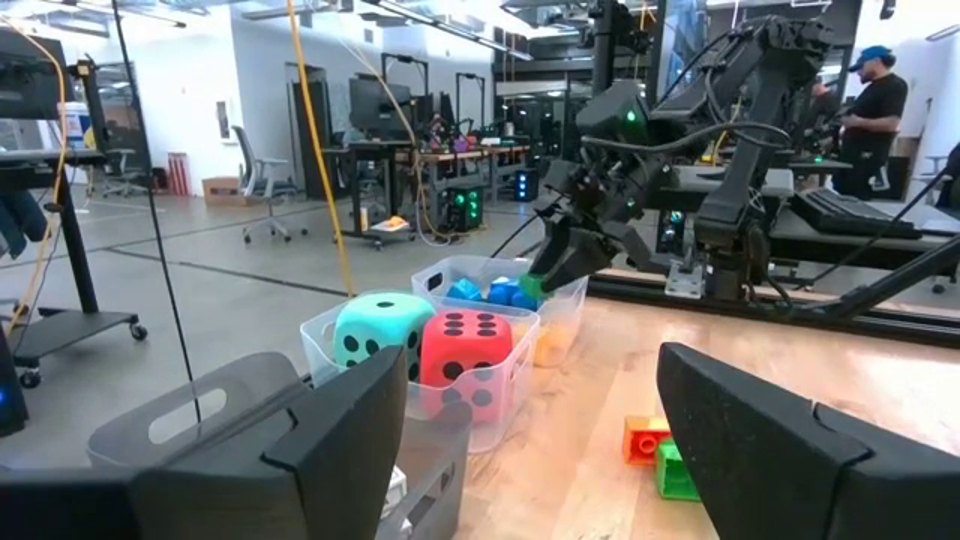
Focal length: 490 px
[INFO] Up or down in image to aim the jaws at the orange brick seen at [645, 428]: down
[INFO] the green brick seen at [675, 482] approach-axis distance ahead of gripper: 0.185 meters
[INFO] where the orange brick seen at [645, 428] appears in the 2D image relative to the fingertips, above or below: below
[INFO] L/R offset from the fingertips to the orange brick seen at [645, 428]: 0.120 meters right
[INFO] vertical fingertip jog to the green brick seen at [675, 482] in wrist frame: 0.208 meters down
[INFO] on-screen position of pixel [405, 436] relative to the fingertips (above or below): below
